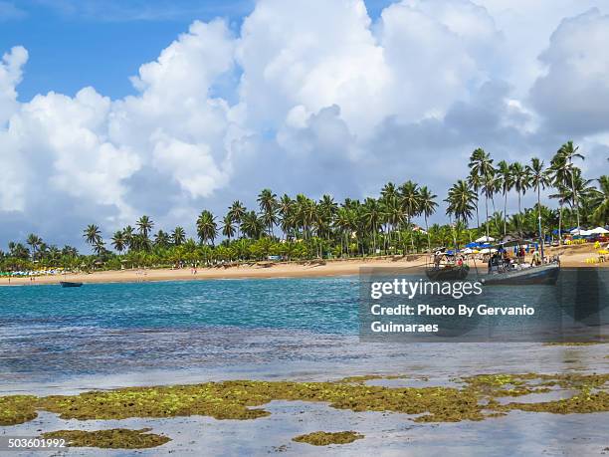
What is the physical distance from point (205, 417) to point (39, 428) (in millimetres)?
3586

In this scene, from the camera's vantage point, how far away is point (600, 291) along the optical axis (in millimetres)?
63406

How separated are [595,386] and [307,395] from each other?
7.20 meters

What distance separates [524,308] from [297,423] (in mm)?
39355

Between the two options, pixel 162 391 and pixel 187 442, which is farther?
pixel 162 391

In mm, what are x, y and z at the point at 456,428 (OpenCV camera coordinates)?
(2979, 3926, 13406)

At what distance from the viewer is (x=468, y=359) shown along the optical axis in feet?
78.5

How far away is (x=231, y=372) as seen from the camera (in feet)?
78.4

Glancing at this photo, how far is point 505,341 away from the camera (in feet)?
98.1

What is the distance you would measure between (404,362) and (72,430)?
12814mm

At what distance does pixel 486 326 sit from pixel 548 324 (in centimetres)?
333

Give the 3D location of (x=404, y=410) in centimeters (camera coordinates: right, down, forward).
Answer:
(224, 407, 1527)

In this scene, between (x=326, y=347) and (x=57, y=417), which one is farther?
(x=326, y=347)

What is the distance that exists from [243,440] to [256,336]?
25.7 m

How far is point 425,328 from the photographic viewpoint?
127 feet

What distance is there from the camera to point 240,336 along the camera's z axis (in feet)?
129

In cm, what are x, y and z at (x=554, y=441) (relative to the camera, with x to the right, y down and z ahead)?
(444, 378, 1212)

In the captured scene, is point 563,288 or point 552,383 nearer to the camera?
point 552,383

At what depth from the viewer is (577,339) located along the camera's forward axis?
29016mm

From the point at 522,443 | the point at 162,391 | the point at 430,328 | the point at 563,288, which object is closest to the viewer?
the point at 522,443

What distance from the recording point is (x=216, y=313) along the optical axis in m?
62.6

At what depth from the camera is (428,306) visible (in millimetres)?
59312

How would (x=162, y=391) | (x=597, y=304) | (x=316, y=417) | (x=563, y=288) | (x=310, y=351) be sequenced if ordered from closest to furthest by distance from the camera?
(x=316, y=417) → (x=162, y=391) → (x=310, y=351) → (x=597, y=304) → (x=563, y=288)
